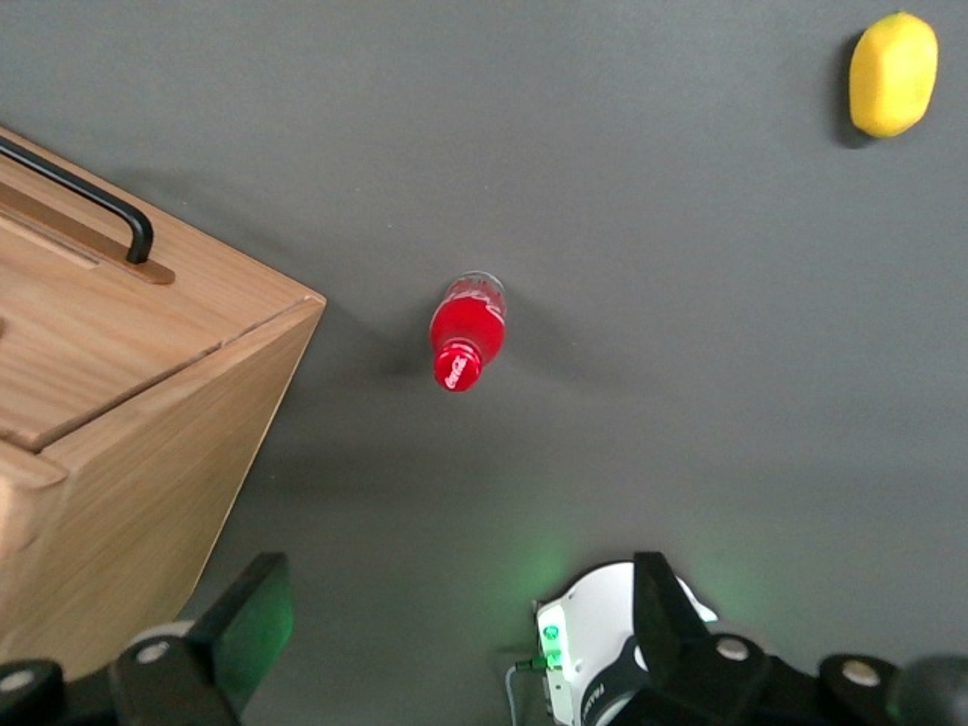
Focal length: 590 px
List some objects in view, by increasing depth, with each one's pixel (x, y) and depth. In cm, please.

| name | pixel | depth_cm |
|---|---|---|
| wooden cabinet | [136, 407] | 25.2 |
| red bottle | [466, 331] | 37.3 |
| yellow lemon | [894, 64] | 40.5 |

